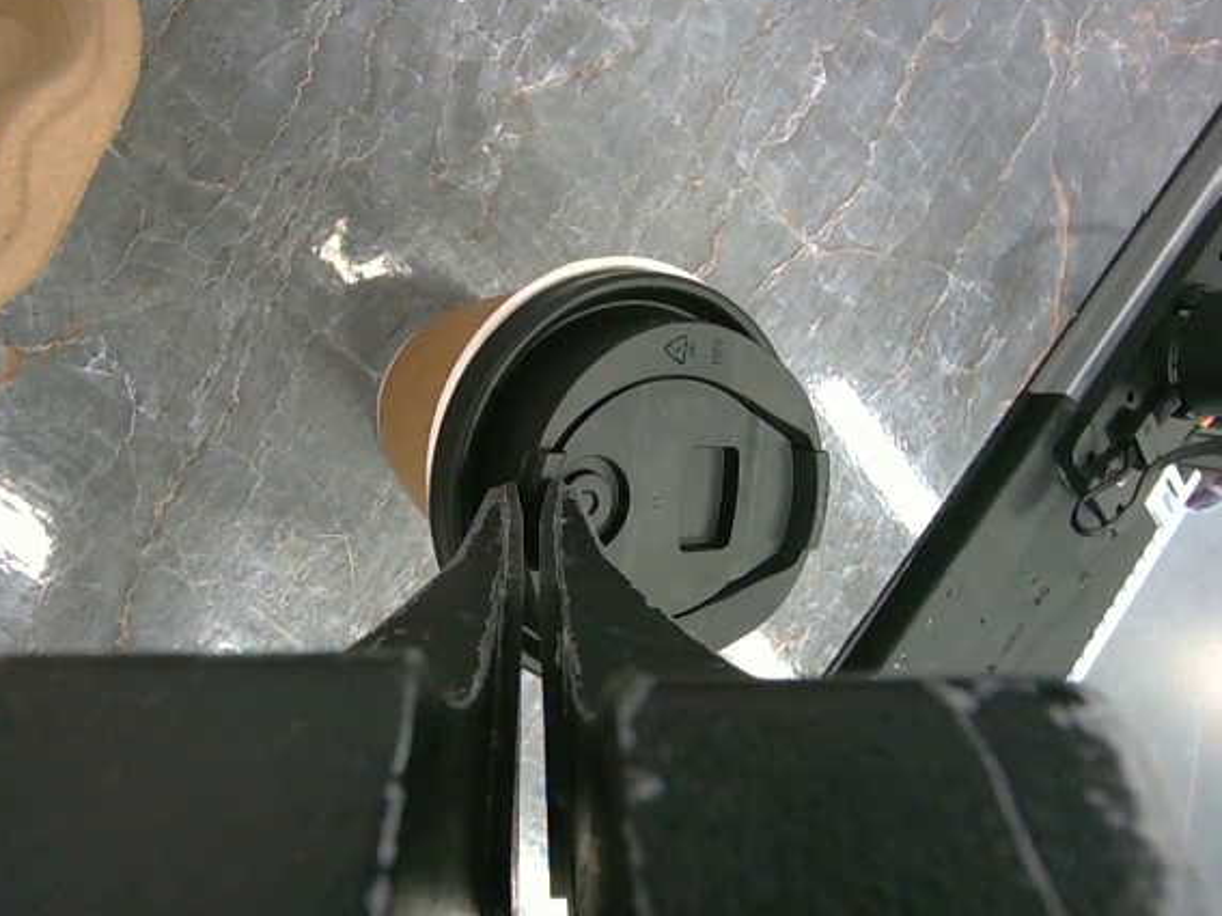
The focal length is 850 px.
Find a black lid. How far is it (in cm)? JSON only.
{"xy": [630, 389], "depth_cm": 15.7}
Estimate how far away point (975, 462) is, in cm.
39.1
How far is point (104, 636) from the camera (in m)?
0.23
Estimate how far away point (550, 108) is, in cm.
26.8
